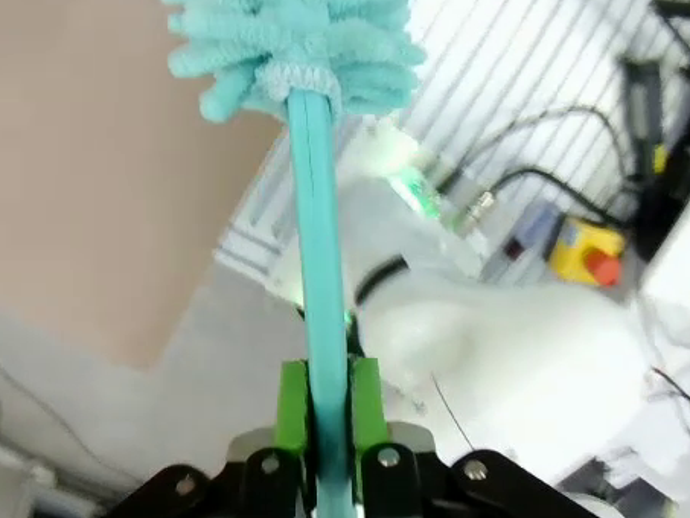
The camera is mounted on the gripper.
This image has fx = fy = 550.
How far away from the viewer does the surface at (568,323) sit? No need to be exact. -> About 32 cm
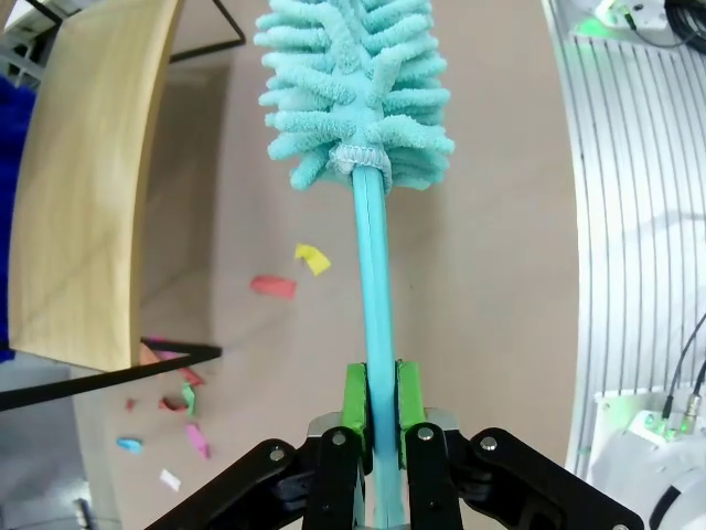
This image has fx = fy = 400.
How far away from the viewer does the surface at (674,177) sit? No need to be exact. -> About 50 cm
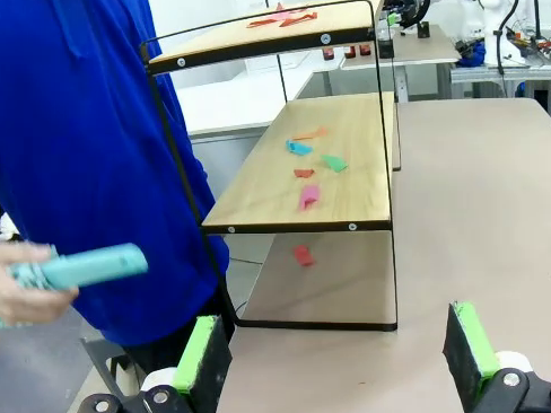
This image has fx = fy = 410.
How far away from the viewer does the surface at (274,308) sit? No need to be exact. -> About 53 cm
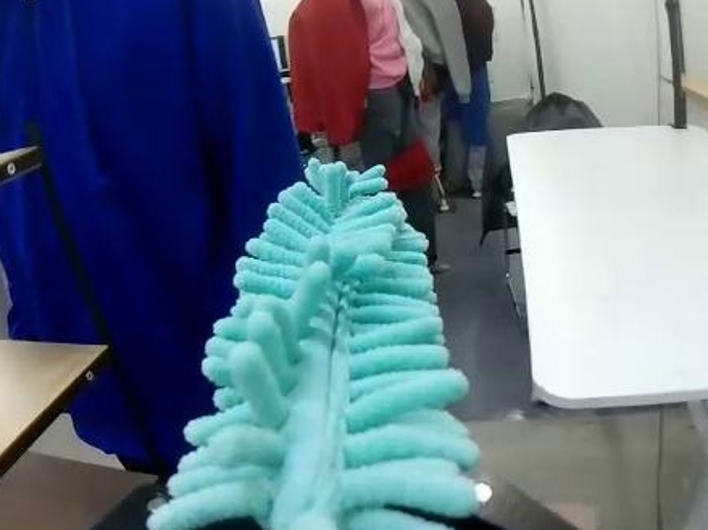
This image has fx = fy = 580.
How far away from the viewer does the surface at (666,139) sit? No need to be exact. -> About 131 cm
